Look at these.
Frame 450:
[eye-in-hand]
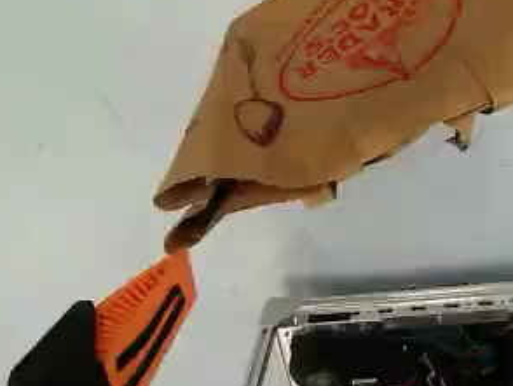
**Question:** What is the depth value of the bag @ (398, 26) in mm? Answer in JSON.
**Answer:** {"result_mm": 307}

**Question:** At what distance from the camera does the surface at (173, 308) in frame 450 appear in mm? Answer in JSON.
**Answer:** {"result_mm": 173}

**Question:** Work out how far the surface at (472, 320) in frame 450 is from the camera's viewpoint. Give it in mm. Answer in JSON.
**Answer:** {"result_mm": 572}

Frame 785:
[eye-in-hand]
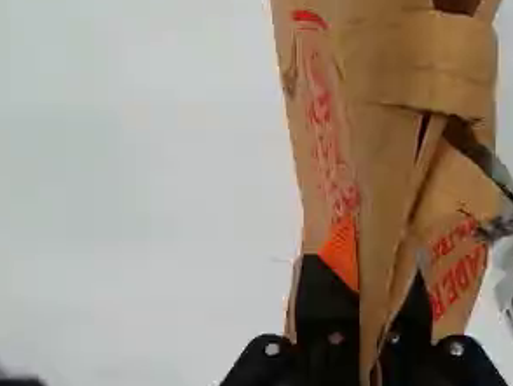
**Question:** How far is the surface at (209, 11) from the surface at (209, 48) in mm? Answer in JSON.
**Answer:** {"result_mm": 50}

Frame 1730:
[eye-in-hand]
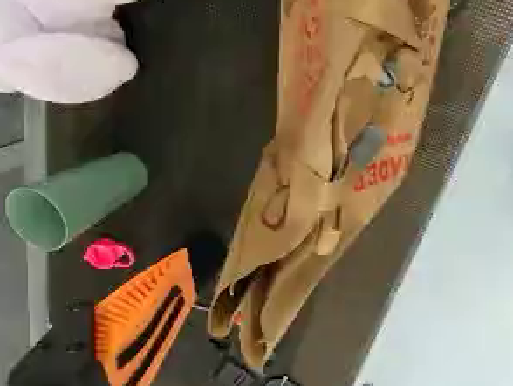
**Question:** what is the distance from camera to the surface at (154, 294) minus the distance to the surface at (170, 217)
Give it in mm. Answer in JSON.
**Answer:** {"result_mm": -577}

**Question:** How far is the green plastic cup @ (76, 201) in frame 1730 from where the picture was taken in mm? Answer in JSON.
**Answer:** {"result_mm": 599}

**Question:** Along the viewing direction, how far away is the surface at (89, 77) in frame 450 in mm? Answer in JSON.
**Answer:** {"result_mm": 626}

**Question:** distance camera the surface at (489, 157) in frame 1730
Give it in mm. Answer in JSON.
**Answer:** {"result_mm": 1051}

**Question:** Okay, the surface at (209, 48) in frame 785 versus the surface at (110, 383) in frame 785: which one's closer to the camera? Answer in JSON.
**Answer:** {"result": "surface at (209, 48) in frame 785"}

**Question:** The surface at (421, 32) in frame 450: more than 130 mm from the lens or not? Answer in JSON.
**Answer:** {"result": true}

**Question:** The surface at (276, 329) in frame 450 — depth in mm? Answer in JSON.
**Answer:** {"result_mm": 626}

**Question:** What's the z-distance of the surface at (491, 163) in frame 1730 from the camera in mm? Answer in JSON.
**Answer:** {"result_mm": 1054}

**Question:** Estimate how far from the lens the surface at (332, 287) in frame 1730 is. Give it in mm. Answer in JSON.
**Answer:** {"result_mm": 662}

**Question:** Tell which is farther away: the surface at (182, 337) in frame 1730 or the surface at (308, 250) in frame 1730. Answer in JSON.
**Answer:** {"result": "surface at (182, 337) in frame 1730"}

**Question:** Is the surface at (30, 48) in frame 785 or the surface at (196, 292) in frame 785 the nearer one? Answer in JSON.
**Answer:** {"result": "surface at (30, 48) in frame 785"}

